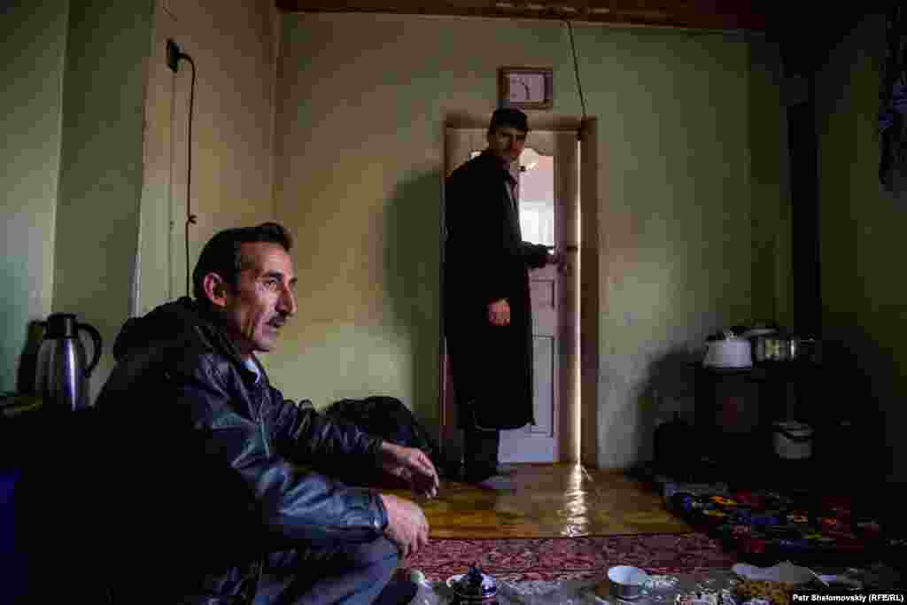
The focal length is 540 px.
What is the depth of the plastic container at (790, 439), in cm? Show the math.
Opposite edges: (772, 439), (812, 439)
True size across the line of sight ≈ 19.9 cm
Apparent size = 812 − 772 = 40 px
Depth = focal length × true size / apparent size = 540 × 19.9 / 40 = 268.6 cm
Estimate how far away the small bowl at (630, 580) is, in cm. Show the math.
Opposite edges: (606, 577), (649, 577)
True size across the line of sight ≈ 12.3 cm
Apparent size = 649 − 606 = 43 px
Depth = focal length × true size / apparent size = 540 × 12.3 / 43 = 154.5 cm
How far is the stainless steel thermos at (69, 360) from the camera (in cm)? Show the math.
Opposite edges: (73, 313), (59, 405)
True size across the line of sight ≈ 26.4 cm
Apparent size = √((73 − 59)² + (405 − 313)²) = 93 px
Depth = focal length × true size / apparent size = 540 × 26.4 / 93 = 153.3 cm
